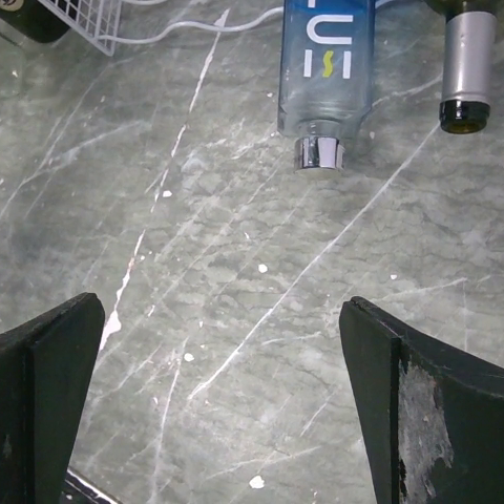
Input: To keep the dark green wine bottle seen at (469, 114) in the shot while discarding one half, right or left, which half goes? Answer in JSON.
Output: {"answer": "left"}
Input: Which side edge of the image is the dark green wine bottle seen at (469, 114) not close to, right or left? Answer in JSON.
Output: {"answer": "left"}
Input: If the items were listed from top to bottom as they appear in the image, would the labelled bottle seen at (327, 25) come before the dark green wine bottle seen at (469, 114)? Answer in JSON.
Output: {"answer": "yes"}
